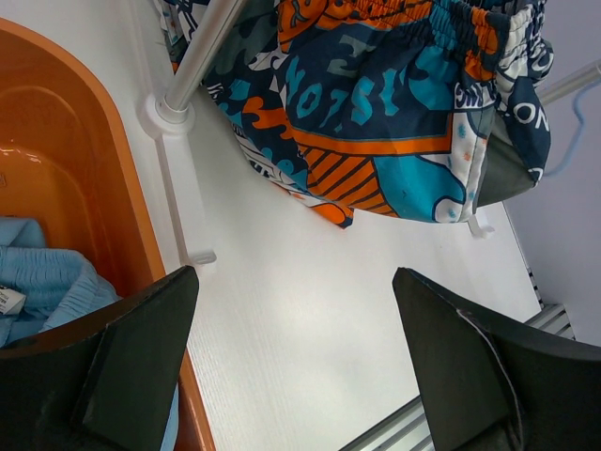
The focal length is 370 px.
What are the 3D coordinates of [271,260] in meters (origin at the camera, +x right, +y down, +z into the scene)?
(-0.037, 0.039, 0.453)

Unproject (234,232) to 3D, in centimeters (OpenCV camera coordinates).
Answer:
(-8.0, 0.4, 43.7)

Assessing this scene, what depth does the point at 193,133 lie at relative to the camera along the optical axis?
440 mm

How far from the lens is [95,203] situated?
327 mm

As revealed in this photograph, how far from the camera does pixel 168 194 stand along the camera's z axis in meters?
0.401

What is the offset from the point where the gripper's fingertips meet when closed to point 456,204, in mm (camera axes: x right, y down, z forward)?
(106, -36, 95)

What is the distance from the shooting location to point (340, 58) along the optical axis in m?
0.245

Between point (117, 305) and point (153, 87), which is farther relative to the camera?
point (153, 87)

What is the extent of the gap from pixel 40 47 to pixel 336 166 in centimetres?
20.3

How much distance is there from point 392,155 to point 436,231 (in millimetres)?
421

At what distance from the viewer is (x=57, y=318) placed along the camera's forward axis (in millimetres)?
203

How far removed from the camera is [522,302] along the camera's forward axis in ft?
2.335

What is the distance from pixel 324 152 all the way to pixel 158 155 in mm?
224

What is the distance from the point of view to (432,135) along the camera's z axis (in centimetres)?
23.6

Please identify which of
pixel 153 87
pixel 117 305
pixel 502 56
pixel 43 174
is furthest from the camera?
pixel 153 87

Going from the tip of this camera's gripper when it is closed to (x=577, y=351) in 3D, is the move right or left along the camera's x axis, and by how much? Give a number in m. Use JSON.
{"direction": "right", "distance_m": 0.052}

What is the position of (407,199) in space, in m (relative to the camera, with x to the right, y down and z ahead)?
(0.074, -0.021, 0.257)

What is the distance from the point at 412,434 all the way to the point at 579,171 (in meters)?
0.598

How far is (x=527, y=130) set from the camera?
21.4cm

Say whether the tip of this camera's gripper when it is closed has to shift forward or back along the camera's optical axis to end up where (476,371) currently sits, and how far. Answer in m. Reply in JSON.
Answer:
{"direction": "back", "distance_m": 0.066}

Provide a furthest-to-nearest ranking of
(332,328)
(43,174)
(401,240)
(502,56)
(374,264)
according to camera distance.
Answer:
(401,240) > (374,264) > (332,328) > (43,174) > (502,56)

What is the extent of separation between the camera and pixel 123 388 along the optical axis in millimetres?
87

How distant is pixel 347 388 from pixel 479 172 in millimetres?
339

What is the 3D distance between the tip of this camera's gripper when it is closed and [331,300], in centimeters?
34.4

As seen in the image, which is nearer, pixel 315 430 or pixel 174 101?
pixel 174 101

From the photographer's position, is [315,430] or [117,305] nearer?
[117,305]

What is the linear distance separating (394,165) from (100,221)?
0.259m
